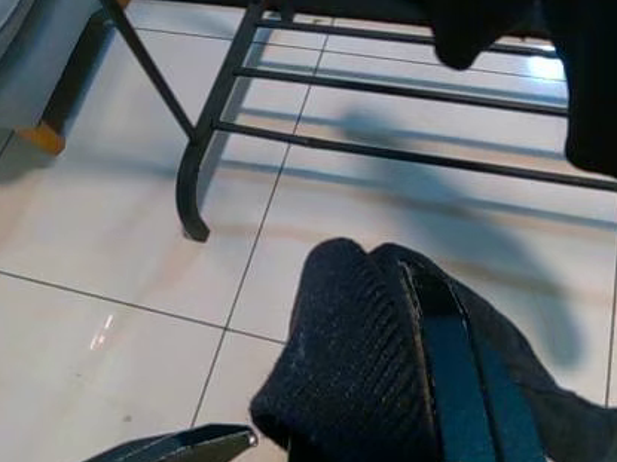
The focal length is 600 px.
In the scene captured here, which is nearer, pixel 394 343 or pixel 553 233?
pixel 394 343

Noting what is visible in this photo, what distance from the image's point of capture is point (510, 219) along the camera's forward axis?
91.8cm

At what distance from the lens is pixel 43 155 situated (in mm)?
1147

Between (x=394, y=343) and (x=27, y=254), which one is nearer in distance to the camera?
(x=394, y=343)

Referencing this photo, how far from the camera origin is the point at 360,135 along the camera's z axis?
1.027 meters

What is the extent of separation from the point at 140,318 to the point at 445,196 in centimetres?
52.9

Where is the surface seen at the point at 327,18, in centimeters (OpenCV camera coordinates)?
(3.9, -41.7, 114.7)

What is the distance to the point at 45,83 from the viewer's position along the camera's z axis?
987 millimetres

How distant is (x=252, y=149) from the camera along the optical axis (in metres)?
1.060

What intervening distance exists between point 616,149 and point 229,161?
0.709 m

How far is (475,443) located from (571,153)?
19.83 inches

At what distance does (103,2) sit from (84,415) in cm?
61.7

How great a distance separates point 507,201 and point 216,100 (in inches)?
19.27

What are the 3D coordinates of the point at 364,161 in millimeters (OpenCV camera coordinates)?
(97, -120, 1006)

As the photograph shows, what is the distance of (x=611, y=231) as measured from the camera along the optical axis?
2.904 feet

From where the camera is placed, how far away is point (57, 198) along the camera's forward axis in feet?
3.616

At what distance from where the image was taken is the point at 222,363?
3.059ft

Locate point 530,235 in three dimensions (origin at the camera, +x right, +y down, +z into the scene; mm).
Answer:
(341, 6, 903)

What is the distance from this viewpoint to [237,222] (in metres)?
1.013

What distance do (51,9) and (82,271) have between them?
1.411 feet
